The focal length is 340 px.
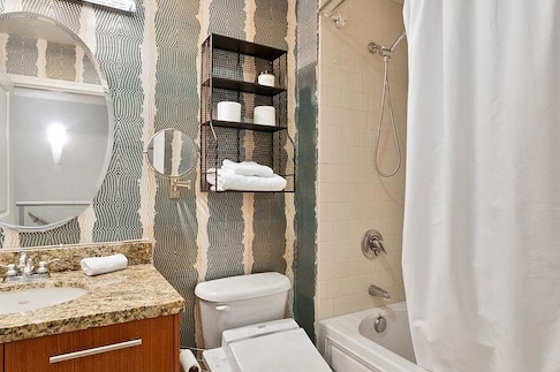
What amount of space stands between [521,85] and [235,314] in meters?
1.42

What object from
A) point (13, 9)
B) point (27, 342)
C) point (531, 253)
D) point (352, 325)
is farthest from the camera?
point (352, 325)

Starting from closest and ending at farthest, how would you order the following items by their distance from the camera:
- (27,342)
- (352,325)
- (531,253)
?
(27,342)
(531,253)
(352,325)

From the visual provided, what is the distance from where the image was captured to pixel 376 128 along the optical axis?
2.07m

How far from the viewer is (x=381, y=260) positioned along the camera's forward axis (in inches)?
82.8

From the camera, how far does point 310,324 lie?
6.15ft

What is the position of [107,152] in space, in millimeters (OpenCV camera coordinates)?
(-771, -148, 1482)

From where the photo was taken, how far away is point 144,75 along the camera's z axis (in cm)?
158

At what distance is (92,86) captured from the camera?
146cm

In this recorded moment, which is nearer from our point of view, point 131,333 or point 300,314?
point 131,333

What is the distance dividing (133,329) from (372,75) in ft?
5.97

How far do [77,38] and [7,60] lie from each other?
28cm

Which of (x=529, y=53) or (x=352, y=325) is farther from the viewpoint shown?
(x=352, y=325)

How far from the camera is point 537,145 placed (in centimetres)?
103

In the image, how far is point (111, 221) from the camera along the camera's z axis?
1.49 metres

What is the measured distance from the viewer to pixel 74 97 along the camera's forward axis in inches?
56.0

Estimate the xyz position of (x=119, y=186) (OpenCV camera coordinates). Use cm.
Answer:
(-73, 0, 151)

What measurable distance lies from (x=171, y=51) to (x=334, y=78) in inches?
34.5

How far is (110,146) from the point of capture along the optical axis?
4.88ft

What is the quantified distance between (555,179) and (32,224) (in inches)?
72.3

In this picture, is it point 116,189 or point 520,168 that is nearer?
point 520,168

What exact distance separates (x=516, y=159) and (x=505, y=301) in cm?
44

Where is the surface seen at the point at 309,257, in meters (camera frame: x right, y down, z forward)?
(0.16, 0.40, 1.90)
